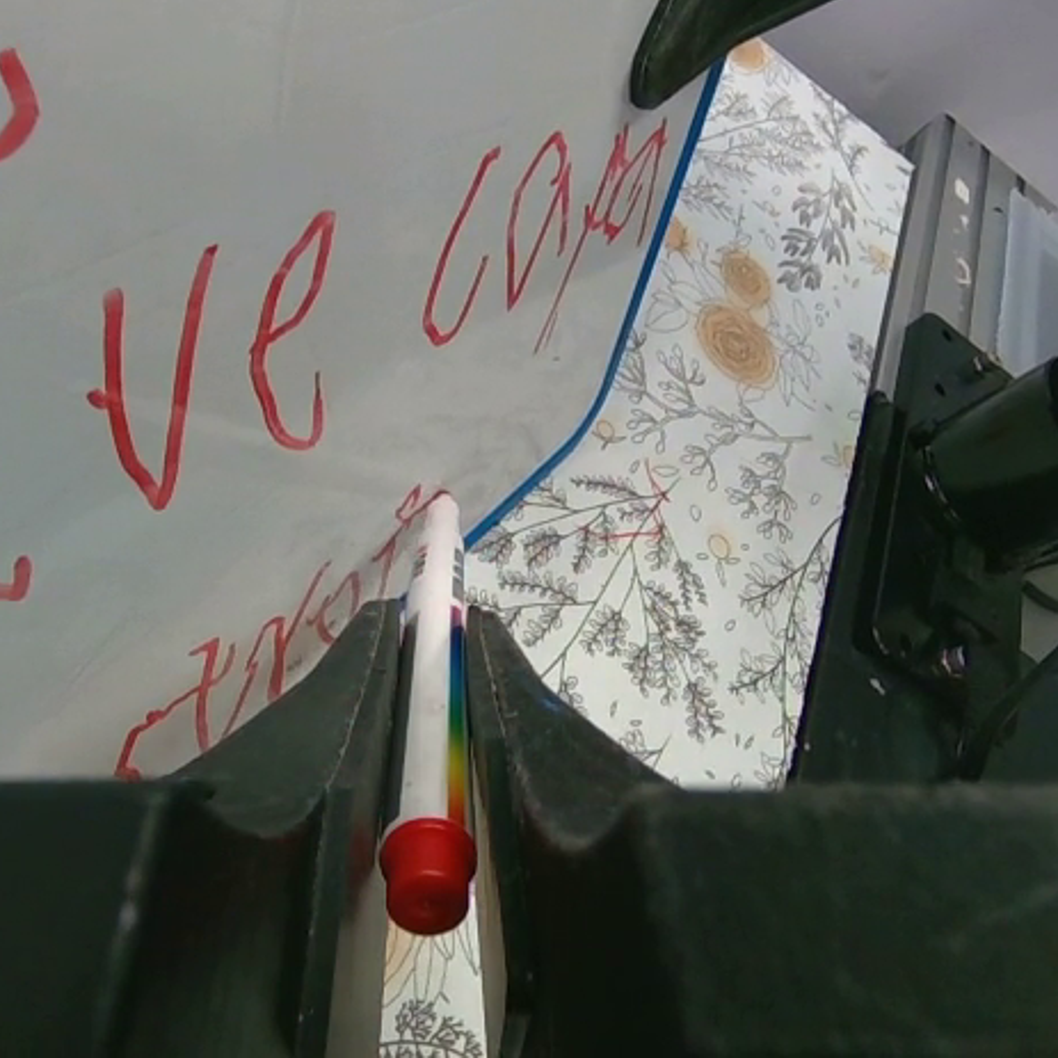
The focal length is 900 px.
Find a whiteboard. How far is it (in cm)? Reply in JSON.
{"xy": [142, 275], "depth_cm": 10.3}
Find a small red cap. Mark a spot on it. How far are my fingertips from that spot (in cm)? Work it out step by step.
Where the fingertips would meet: pixel (433, 626), depth ~ 14.9 cm
Small red cap: pixel (426, 858), depth ~ 9.1 cm
Forward = object depth - fingertip depth = 9.1 - 14.9 = -5.8 cm
Right of the fingertips ~ 0.0 cm
Down from the fingertips ~ 1.7 cm
Distance = sqrt(forward**2 + right**2 + down**2) = sqrt((-5.8)**2 + 0.0**2 + 1.7**2) = 6.0 cm
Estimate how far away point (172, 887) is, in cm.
3.4
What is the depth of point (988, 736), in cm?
30.7
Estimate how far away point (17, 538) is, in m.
0.11
